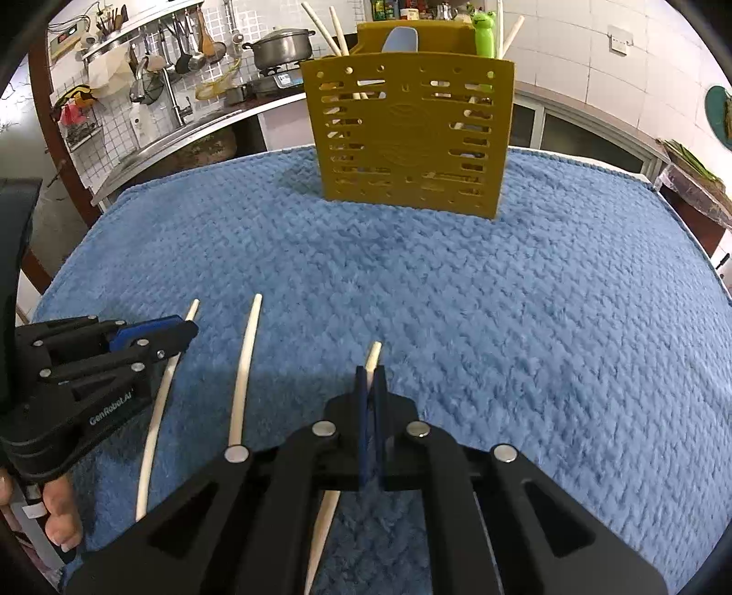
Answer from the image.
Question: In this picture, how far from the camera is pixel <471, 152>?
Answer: Roughly 6.9 in from the viewpoint.

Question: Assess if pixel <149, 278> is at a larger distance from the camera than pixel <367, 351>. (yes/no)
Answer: yes

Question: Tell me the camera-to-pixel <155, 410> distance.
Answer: Somewhere near 4.9 in.

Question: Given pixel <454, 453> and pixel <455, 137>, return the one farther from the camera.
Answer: Pixel <455, 137> is deeper.

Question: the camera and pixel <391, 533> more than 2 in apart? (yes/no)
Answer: yes

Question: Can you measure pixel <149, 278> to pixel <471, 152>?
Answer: Approximately 11.7 in.

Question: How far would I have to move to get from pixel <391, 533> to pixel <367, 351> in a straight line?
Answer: 3.6 in or so.

